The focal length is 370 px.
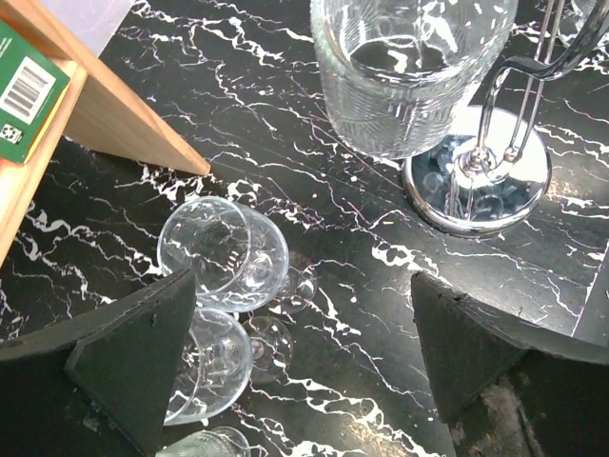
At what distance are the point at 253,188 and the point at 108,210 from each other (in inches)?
7.92

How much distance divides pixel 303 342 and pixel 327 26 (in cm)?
32.6

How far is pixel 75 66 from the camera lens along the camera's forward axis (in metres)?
0.267

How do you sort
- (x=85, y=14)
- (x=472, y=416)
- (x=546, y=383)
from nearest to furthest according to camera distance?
(x=546, y=383) → (x=472, y=416) → (x=85, y=14)

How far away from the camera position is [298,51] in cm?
48.7

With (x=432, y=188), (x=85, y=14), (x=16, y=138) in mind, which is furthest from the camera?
(x=85, y=14)

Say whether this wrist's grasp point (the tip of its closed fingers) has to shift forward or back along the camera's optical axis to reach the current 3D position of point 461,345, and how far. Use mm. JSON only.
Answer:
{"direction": "back", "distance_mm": 48}

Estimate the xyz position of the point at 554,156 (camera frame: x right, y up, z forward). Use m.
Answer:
(0.262, 0.079, 0.387)

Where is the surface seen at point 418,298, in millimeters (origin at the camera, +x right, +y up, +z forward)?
(43, -25, 140)

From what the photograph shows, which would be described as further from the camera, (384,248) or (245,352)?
(384,248)

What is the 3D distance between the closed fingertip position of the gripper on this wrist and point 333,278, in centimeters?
25.8

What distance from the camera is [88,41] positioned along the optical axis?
0.540 metres

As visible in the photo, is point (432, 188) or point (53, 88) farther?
point (432, 188)

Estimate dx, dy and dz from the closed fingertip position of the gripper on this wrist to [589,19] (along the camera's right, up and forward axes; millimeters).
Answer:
(127, 113, 13)

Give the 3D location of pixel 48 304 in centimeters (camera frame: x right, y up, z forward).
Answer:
(-33.0, -9.2, 46.9)

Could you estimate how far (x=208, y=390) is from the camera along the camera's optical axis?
225 millimetres

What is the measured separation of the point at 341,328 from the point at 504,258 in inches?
7.12

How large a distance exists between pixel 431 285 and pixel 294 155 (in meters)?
0.347

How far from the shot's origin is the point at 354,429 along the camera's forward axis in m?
0.361

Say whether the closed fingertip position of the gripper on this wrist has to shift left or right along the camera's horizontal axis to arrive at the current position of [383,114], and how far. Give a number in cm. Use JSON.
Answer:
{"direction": "right", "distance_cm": 3.0}

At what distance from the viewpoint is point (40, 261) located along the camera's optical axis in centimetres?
48.8

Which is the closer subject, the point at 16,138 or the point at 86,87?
the point at 16,138

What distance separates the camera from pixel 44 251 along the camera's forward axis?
1.610 ft

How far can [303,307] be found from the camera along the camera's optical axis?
1.318 ft

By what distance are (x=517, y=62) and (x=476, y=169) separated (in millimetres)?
157

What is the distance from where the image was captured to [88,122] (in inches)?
15.39

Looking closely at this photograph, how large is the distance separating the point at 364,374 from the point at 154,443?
0.294m
